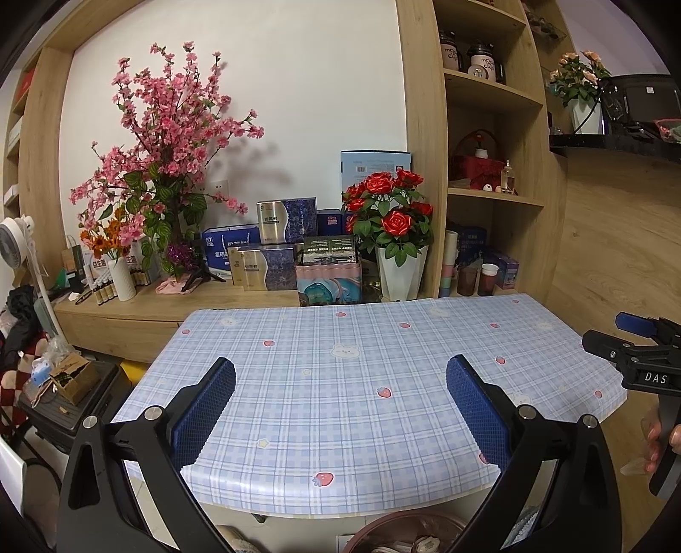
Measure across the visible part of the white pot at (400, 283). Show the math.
Actual size ≈ 13.7 cm
Edge pixels: (380, 275), (422, 273)
Size in pixels = √((422 - 380)² + (275 - 273)²) = 42 px
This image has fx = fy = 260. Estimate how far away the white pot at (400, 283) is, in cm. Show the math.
Depth = focal length · actual size / size in pixels = 260 · 13.7 / 42 = 84.8 cm
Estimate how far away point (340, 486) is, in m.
0.287
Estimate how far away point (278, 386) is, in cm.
48.1
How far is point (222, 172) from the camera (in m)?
0.984
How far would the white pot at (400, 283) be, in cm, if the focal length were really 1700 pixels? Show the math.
Depth = focal length · actual size / size in pixels = 1700 · 13.7 / 42 = 554.5 cm
